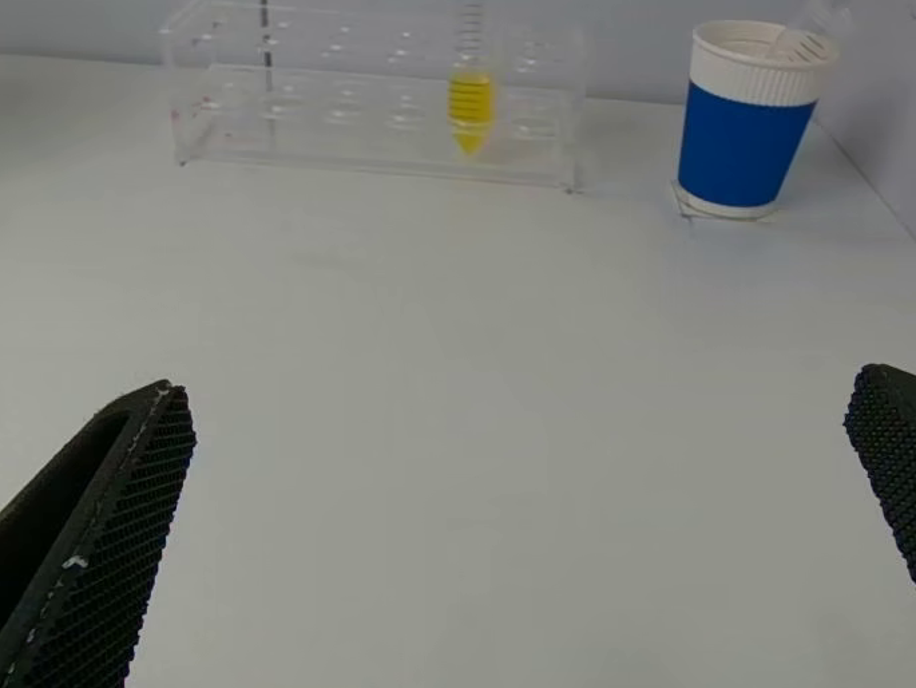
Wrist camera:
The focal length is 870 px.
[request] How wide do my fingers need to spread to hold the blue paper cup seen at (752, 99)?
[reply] About 6.4 centimeters
